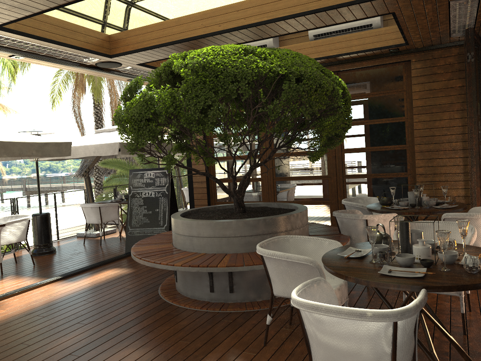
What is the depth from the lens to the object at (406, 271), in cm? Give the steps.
Edge pixels: (380, 270), (435, 274)
Real span across the view ≈ 31.3 cm
Span in pixels = sqrt((435 - 380)^2 + (274 - 270)^2) = 55 px
Focal length ≈ 420 px
Depth = focal length * real span / span in pixels = 420 * 31.3 / 55 = 239.0 cm
